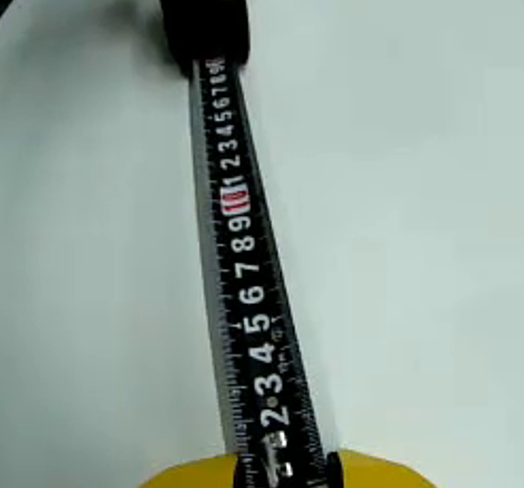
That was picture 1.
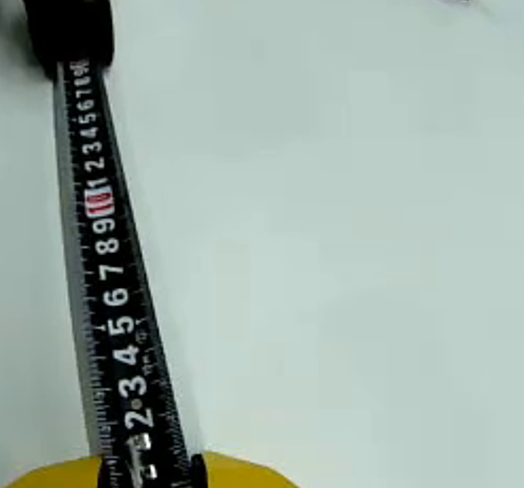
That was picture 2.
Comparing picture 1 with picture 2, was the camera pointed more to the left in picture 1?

yes

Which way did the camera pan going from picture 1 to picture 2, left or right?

right

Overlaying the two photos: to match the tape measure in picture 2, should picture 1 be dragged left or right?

left

